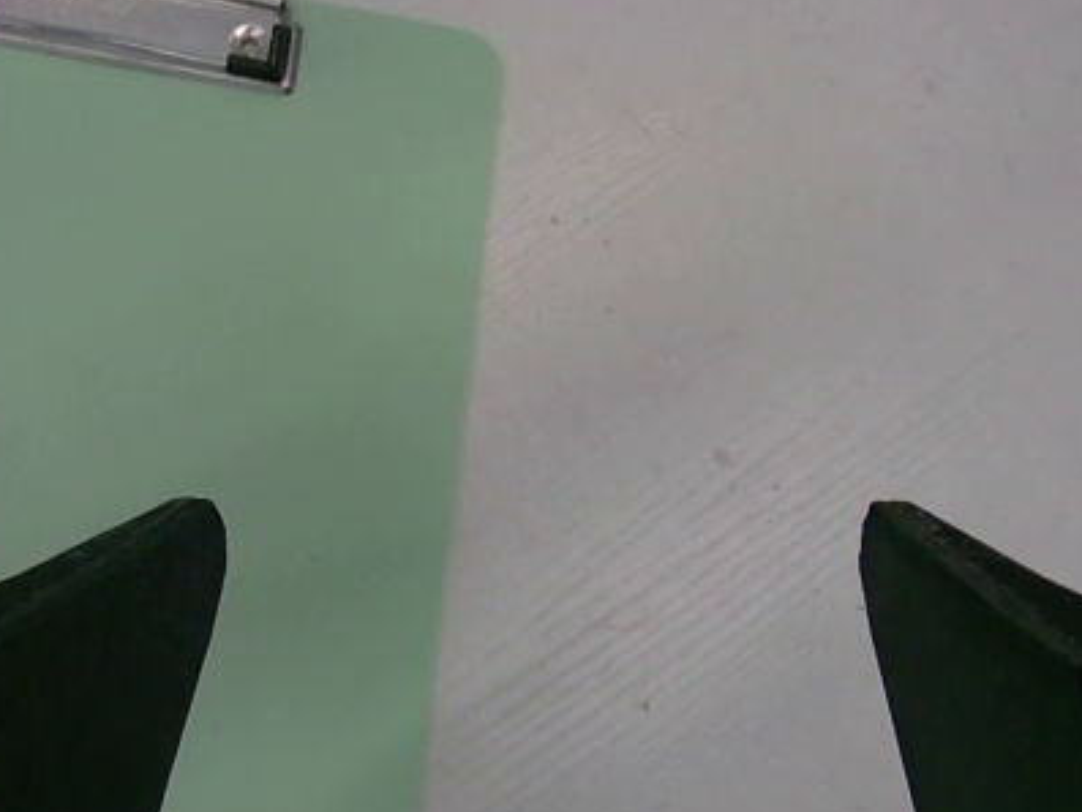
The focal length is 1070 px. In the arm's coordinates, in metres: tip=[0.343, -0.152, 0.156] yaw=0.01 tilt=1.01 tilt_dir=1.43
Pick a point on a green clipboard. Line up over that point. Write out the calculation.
Green clipboard: at (23, 295)
Going straight down, the gripper lands at: (426, 524)
Offset right in the image ≈ -0.109 m
Offset up in the image ≈ 0.062 m
Image right, in the arm's axes = (cos(yaw), sin(yaw)) = (cos(0.01), sin(0.01)) = (1.000, 0.010)
Image up, in the arm's axes = (-sin(yaw), cos(yaw)) = (-0.010, 1.000)
Move = offset right × image right + offset up × image up = -0.109 × (1.000, 0.010) + 0.062 × (-0.010, 1.000) = (-0.110, 0.061) m
Target = tip + move = (0.343, -0.152) + (-0.110, 0.061) = (0.233, -0.091) m
Distance to move = √((-0.110)² + 0.061²) = 0.126 m
Lined up before the move (within 0.02 m)? 0.126 ≥ 0.02, so no
